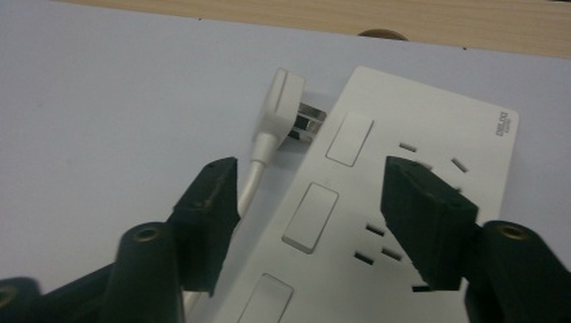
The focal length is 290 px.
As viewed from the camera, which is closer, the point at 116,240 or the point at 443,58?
the point at 116,240

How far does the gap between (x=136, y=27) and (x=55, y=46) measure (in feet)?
0.23

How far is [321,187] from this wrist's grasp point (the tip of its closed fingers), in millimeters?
21

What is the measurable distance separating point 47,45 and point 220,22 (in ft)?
0.49

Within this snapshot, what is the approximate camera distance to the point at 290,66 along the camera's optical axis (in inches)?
8.09

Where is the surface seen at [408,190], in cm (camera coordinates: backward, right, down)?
(-8.2, 3.5, 0.8)

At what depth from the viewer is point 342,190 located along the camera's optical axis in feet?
0.43

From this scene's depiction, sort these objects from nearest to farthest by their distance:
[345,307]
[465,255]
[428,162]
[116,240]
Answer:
1. [465,255]
2. [345,307]
3. [428,162]
4. [116,240]

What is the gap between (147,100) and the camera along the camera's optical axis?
0.669 feet

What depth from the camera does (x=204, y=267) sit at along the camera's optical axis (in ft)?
0.23

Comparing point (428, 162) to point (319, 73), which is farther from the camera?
point (319, 73)

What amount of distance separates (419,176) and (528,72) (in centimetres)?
16.2

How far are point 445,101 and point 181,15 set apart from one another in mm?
242

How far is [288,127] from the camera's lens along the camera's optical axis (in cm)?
14.9

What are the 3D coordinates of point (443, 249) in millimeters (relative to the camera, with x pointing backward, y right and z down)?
(-69, 38, 21)

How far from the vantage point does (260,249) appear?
12.2 centimetres

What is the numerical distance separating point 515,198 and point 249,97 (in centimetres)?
16.0

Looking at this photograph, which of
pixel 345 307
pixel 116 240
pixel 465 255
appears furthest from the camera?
pixel 116 240

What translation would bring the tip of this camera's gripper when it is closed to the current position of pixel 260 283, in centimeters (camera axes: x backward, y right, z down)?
(-0.3, -1.8, 4.2)

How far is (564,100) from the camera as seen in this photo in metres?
0.17

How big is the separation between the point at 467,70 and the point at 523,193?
0.08 metres

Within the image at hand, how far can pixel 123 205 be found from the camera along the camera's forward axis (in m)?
0.17

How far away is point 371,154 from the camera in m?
0.14

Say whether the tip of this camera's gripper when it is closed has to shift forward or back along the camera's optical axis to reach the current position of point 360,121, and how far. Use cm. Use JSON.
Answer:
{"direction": "forward", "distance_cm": 3.4}

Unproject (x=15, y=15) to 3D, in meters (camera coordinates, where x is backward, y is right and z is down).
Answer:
(-0.272, -0.250, -0.135)

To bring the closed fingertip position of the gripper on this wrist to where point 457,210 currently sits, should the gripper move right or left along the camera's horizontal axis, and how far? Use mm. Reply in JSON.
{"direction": "right", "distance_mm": 31}

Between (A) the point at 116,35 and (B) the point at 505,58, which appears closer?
(B) the point at 505,58
